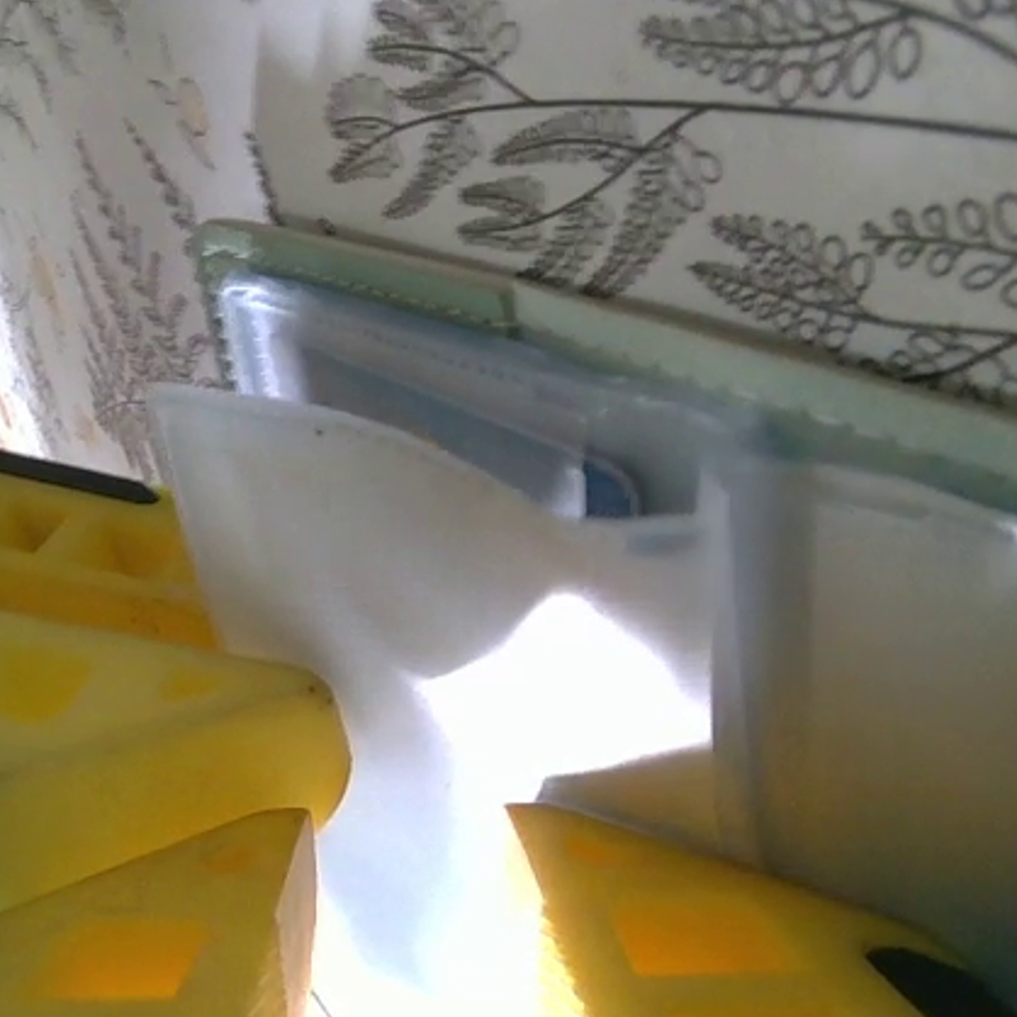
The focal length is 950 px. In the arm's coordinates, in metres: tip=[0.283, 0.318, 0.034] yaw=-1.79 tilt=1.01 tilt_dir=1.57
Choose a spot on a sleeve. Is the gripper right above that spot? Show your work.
Sleeve: at (390, 611)
Going straight down, the gripper lands at: (483, 806)
Gap right in the picture ≈ -0.012 m
Gap up in the picture ≈ 0.020 m
Picture right, in the arm's axes = (cos(yaw), sin(yaw)) = (cos(-1.79), sin(-1.79)) = (-0.217, -0.976)
Picture up, in the arm's axes = (-sin(yaw), cos(yaw)) = (0.976, -0.217)
Move = gap right · picture right + gap up · picture up = -0.012 · (-0.217, -0.976) + 0.020 · (0.976, -0.217) = (0.022, 0.007) m
Target = tip + move = (0.283, 0.318) + (0.022, 0.007) = (0.305, 0.325) m
Length of the move = √(0.022² + 0.007²) = 0.023 m
Lined up (within 0.02 m)? 0.023 ≥ 0.02, so no
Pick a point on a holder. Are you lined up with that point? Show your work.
Holder: at (633, 344)
Going straight down, the gripper lands at: (483, 806)
Gap right in the picture ≈ 0.002 m
Gap up in the picture ≈ 0.051 m
Picture right, in the arm's axes = (cos(yaw), sin(yaw)) = (cos(-1.79), sin(-1.79)) = (-0.217, -0.976)
Picture up, in the arm's axes = (-sin(yaw), cos(yaw)) = (0.976, -0.217)
Move = gap right · picture right + gap up · picture up = 0.002 · (-0.217, -0.976) + 0.051 · (0.976, -0.217) = (0.049, -0.013) m
Target = tip + move = (0.283, 0.318) + (0.049, -0.013) = (0.332, 0.305) m
Length of the move = √(0.049² + (-0.013)²) = 0.051 m
Lined up (within 0.02 m)? 0.051 ≥ 0.02, so no
